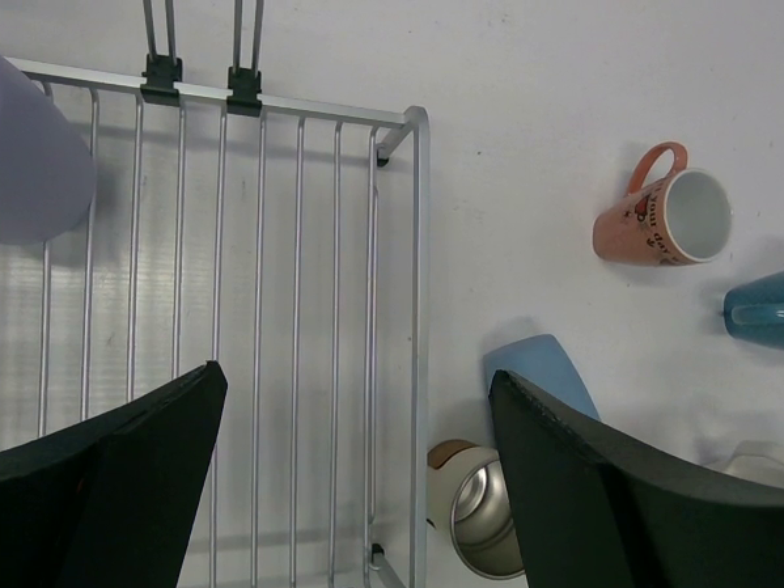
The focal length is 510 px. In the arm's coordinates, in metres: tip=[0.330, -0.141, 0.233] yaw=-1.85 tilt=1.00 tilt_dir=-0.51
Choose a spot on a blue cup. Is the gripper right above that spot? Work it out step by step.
Blue cup: at (761, 308)
Going straight down, the gripper lands at: (266, 366)
Error right in the picture ≈ 0.386 m
Error up in the picture ≈ 0.049 m
Picture right, in the arm's axes = (cos(yaw), sin(yaw)) = (cos(-1.85), sin(-1.85)) = (-0.276, -0.961)
Picture up, in the arm's axes = (-sin(yaw), cos(yaw)) = (0.961, -0.276)
Move = error right * picture right + error up * picture up = 0.386 * (-0.276, -0.961) + 0.049 * (0.961, -0.276) = (-0.059, -0.384) m
Goal = tip + move = (0.330, -0.141) + (-0.059, -0.384) = (0.271, -0.525) m
Length of the move = sqrt((-0.059)^2 + (-0.384)^2) = 0.389 m
Lined up (within 0.02 m)? 0.389 >= 0.02, so no
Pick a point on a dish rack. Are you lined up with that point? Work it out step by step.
Dish rack: at (251, 238)
Going straight down, the gripper lands at: (266, 366)
Error right in the picture ≈ -0.013 m
Error up in the picture ≈ 0.089 m
Picture right, in the arm's axes = (cos(yaw), sin(yaw)) = (cos(-1.85), sin(-1.85)) = (-0.276, -0.961)
Picture up, in the arm's axes = (-sin(yaw), cos(yaw)) = (0.961, -0.276)
Move = error right * picture right + error up * picture up = -0.013 * (-0.276, -0.961) + 0.089 * (0.961, -0.276) = (0.089, -0.012) m
Goal = tip + move = (0.330, -0.141) + (0.089, -0.012) = (0.419, -0.153) m
Length of the move = sqrt(0.089^2 + (-0.012)^2) = 0.090 m
Lined up (within 0.02 m)? 0.090 >= 0.02, so no
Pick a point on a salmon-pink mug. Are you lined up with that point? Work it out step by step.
Salmon-pink mug: at (635, 225)
Going straight down, the gripper lands at: (266, 366)
Error right in the picture ≈ 0.263 m
Error up in the picture ≈ 0.108 m
Picture right, in the arm's axes = (cos(yaw), sin(yaw)) = (cos(-1.85), sin(-1.85)) = (-0.276, -0.961)
Picture up, in the arm's axes = (-sin(yaw), cos(yaw)) = (0.961, -0.276)
Move = error right * picture right + error up * picture up = 0.263 * (-0.276, -0.961) + 0.108 * (0.961, -0.276) = (0.031, -0.283) m
Goal = tip + move = (0.330, -0.141) + (0.031, -0.283) = (0.361, -0.424) m
Length of the move = sqrt(0.031^2 + (-0.283)^2) = 0.285 m
Lined up (within 0.02 m)? 0.285 >= 0.02, so no
